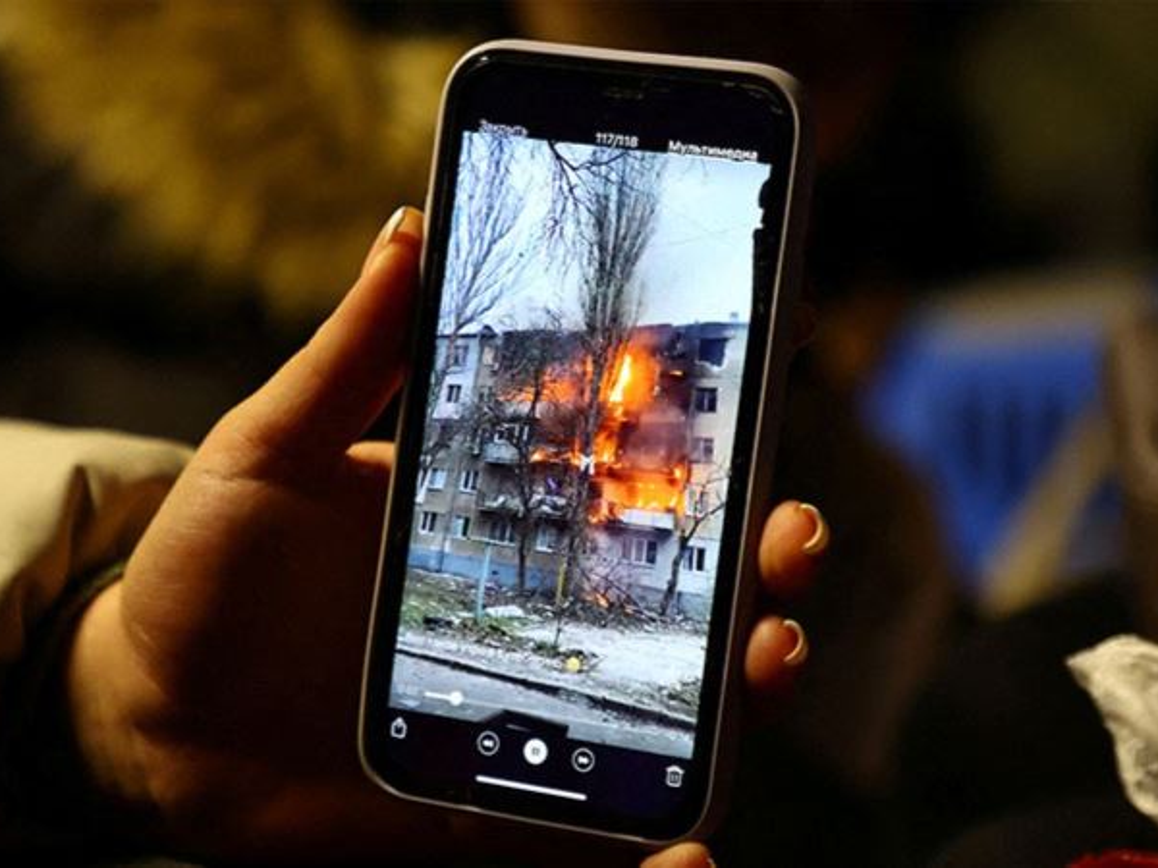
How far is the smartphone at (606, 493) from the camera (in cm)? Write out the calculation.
Edges: (636, 50), (535, 822)
Physical span parallel to the image plane ≈ 21.7 cm
Span in the image = √((636 - 535)² + (822 - 50)²) = 779 px
Focal length ≈ 1720 px
Depth = focal length × physical span / span in the image = 1720 × 21.7 / 779 = 47.9 cm
